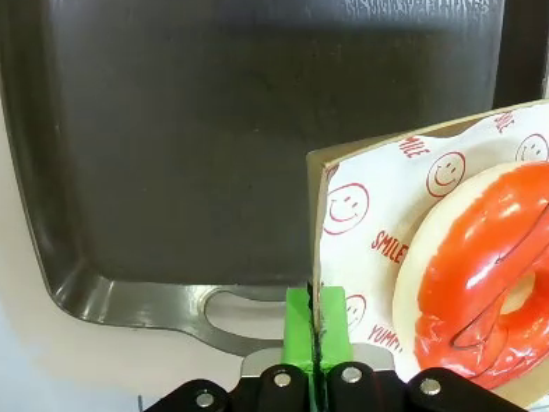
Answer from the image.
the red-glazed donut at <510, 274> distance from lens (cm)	15
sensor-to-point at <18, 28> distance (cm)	24
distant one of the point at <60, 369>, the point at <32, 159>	point at <60, 369>
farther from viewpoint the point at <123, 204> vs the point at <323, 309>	point at <123, 204>
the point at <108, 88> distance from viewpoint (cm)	26
